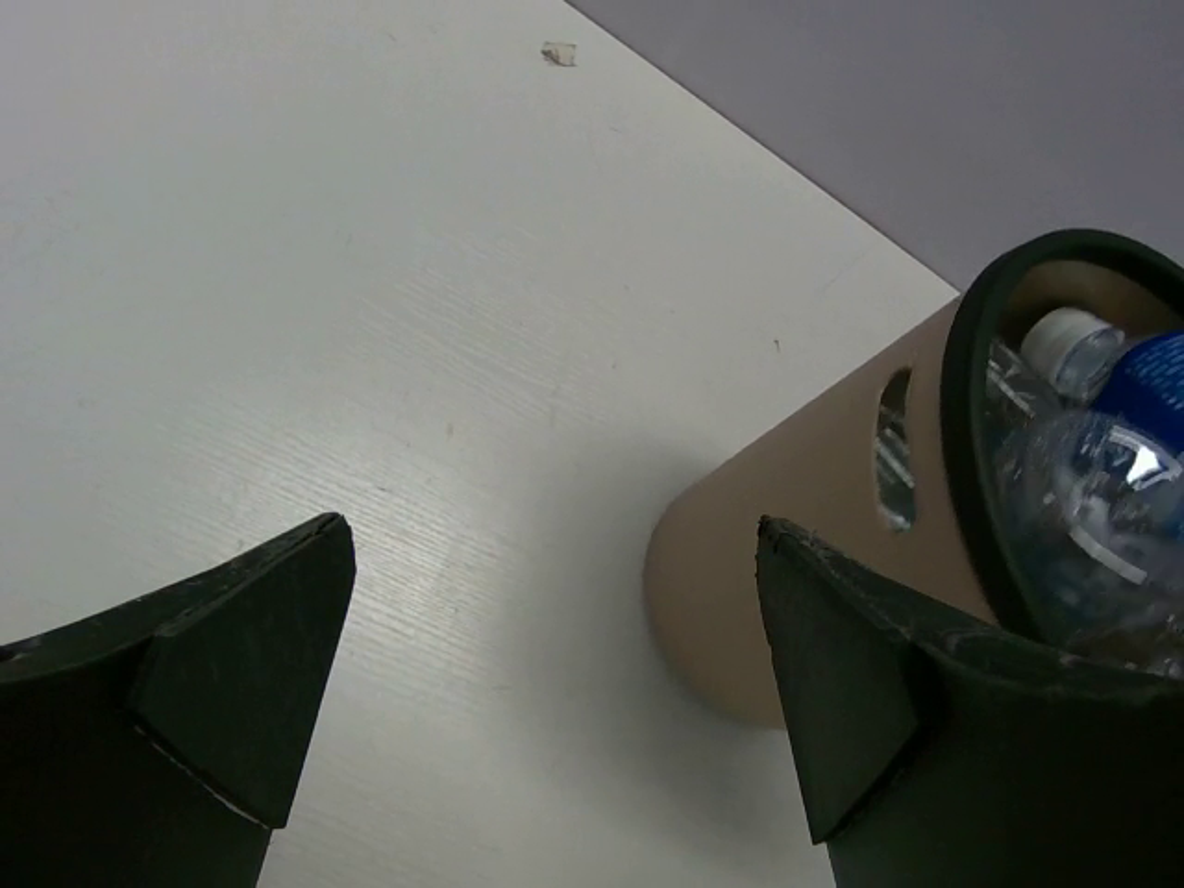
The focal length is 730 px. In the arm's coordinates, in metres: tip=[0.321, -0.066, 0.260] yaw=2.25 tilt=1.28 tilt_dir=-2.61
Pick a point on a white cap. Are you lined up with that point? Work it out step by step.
White cap: at (1062, 328)
Where the gripper would land if it went straight down: (348, 641)
Offset right in the picture ≈ 0.216 m
Offset up in the picture ≈ 0.105 m
Picture right, in the arm's axes = (cos(yaw), sin(yaw)) = (cos(2.25), sin(2.25)) = (-0.628, 0.778)
Picture up, in the arm's axes = (-sin(yaw), cos(yaw)) = (-0.778, -0.628)
Move = offset right · picture right + offset up · picture up = 0.216 · (-0.628, 0.778) + 0.105 · (-0.778, -0.628) = (-0.217, 0.102) m
Goal = tip + move = (0.321, -0.066) + (-0.217, 0.102) = (0.104, 0.036) m
Distance to move = √((-0.217)² + 0.102²) = 0.240 m
Lined up (within 0.02 m)? 0.240 ≥ 0.02, so no
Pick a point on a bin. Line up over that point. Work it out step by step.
Bin: at (807, 472)
Where the gripper would land if it went straight down: (348, 641)
Offset right in the picture ≈ 0.147 m
Offset up in the picture ≈ 0.058 m
Picture right, in the arm's axes = (cos(yaw), sin(yaw)) = (cos(2.25), sin(2.25)) = (-0.628, 0.778)
Picture up, in the arm's axes = (-sin(yaw), cos(yaw)) = (-0.778, -0.628)
Move = offset right · picture right + offset up · picture up = 0.147 · (-0.628, 0.778) + 0.058 · (-0.778, -0.628) = (-0.137, 0.078) m
Goal = tip + move = (0.321, -0.066) + (-0.137, 0.078) = (0.184, 0.012) m
Distance to move = √((-0.137)² + 0.078²) = 0.158 m
Lined up to begin with (within 0.02 m)? 0.158 ≥ 0.02, so no
